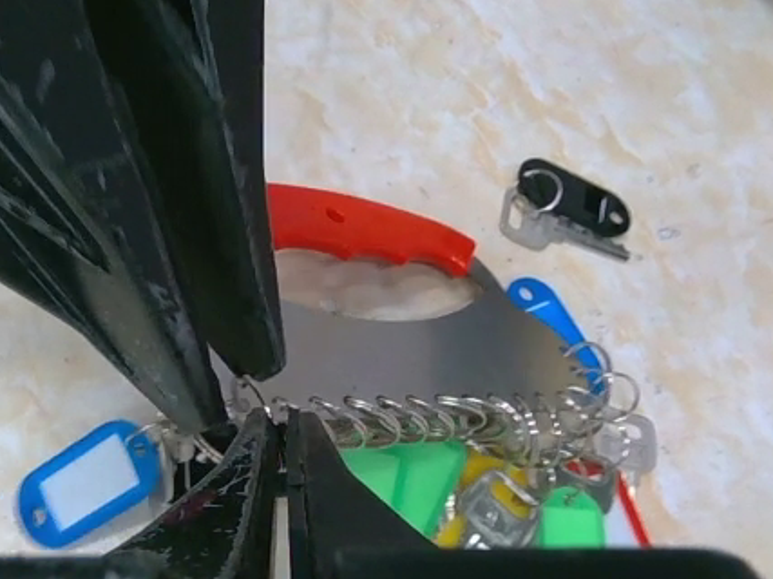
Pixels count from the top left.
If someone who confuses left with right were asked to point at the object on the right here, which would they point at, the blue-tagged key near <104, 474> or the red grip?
the blue-tagged key
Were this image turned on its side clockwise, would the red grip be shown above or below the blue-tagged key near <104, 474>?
below
